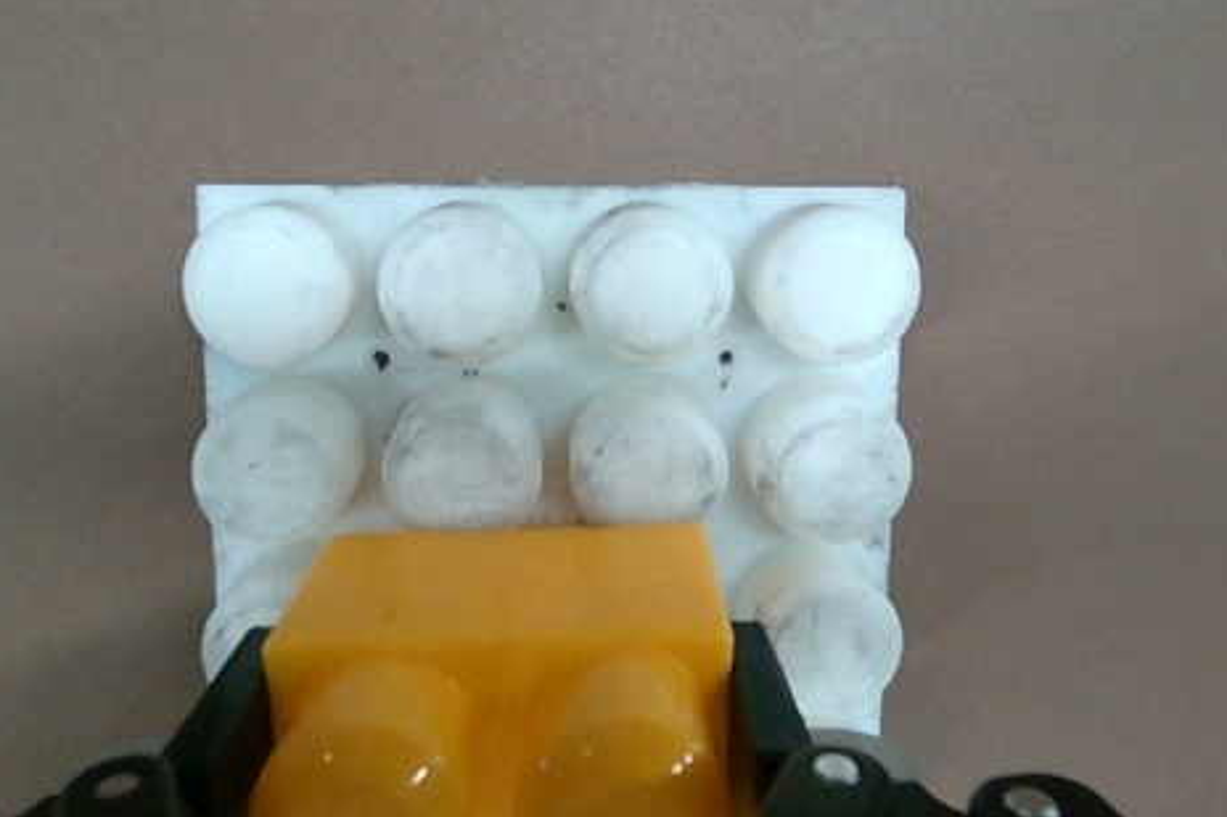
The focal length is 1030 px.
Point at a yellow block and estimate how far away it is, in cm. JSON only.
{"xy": [540, 664], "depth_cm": 13.1}
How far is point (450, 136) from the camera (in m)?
0.184
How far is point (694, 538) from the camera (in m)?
0.158
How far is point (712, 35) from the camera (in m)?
0.183
